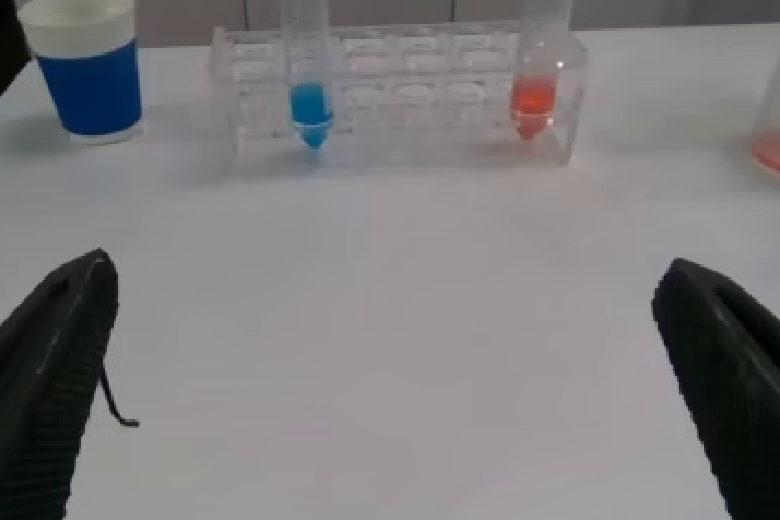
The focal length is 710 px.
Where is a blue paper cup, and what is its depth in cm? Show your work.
Position in the image: (81, 84)
Edge pixels: (41, 69), (135, 63)
Size in pixels = sqrt((135 - 41)^2 + (69 - 63)^2) = 94 px
Real size ≈ 6.3 cm
Distance from the camera = focal length * real size / size in pixels = 710 * 6.3 / 94 = 47.6 cm
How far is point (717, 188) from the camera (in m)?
0.443
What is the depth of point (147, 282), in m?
0.392
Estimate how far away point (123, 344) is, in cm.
35.7
